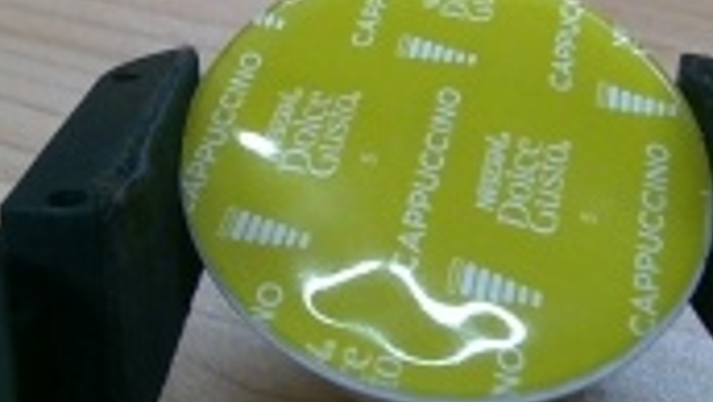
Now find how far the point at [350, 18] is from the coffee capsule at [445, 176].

0.8 inches

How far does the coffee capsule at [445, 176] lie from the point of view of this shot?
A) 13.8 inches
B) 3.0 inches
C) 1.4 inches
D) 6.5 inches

B)

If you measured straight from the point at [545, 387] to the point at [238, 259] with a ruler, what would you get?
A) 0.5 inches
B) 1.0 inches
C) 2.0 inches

B)

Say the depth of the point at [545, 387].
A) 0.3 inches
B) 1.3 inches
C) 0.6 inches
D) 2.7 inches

D)

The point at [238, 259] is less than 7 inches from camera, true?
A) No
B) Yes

B)

